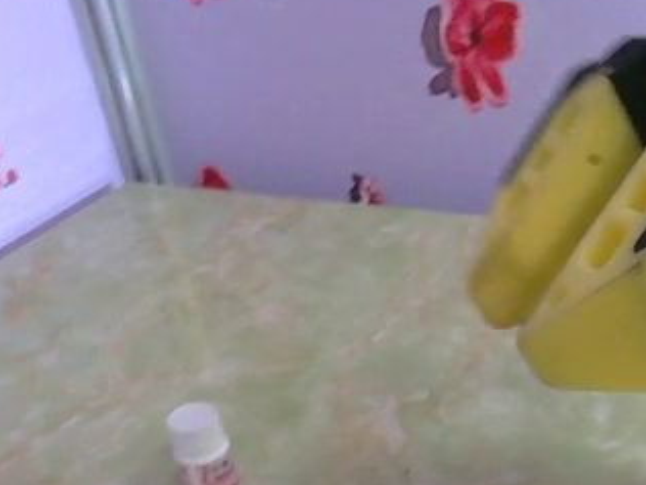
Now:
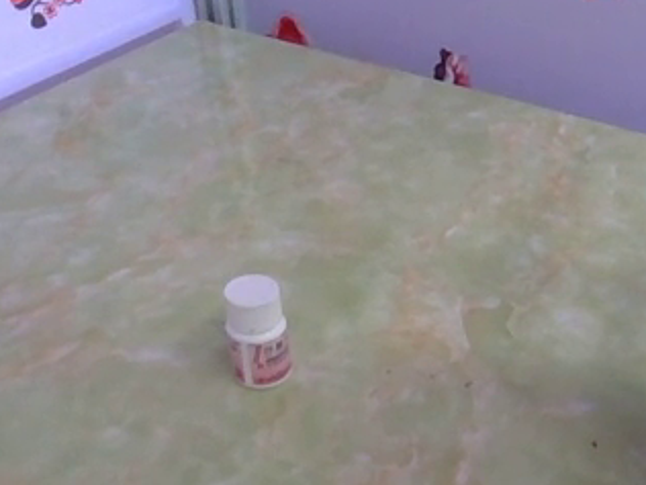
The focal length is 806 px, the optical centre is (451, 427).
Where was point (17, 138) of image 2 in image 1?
out of view
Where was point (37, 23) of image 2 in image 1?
out of view
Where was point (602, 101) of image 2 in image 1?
hidden
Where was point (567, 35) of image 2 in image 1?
[463, 147]
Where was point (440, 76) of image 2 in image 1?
[355, 199]
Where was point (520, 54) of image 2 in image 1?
[424, 169]
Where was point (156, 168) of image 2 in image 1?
[98, 321]
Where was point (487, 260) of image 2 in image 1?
[413, 358]
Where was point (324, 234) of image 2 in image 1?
[260, 357]
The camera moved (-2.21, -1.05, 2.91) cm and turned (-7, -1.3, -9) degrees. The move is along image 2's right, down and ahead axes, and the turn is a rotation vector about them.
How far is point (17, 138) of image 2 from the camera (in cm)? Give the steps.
Match in image 1: out of view, so can't triangulate
Estimated depth ≈ 56.8 cm
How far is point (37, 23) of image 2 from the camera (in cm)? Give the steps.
Match in image 1: out of view, so can't triangulate
Estimated depth ≈ 62.3 cm
